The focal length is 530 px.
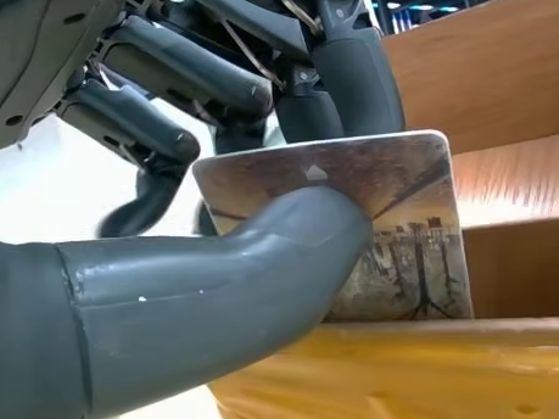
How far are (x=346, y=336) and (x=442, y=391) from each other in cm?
2.4

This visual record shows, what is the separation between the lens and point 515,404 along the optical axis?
0.095 m

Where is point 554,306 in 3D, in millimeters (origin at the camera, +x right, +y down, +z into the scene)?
(66, 23, 119)

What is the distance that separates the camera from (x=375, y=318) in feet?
0.378

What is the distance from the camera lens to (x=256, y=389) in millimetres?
135

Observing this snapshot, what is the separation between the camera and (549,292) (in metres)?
0.118

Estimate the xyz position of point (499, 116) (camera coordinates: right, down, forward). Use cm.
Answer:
(9.5, -4.0, 21.9)

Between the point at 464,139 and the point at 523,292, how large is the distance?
0.401 feet

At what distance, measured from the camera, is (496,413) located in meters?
0.098

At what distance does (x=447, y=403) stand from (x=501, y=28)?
16.2 cm

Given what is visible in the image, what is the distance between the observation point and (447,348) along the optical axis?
0.332 feet

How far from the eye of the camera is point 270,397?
13.4 centimetres

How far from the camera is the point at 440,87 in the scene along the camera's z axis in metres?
0.227

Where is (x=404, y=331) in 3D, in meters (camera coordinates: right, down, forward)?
(0.027, 0.026, 0.108)

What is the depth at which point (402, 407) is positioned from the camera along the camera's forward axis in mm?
111
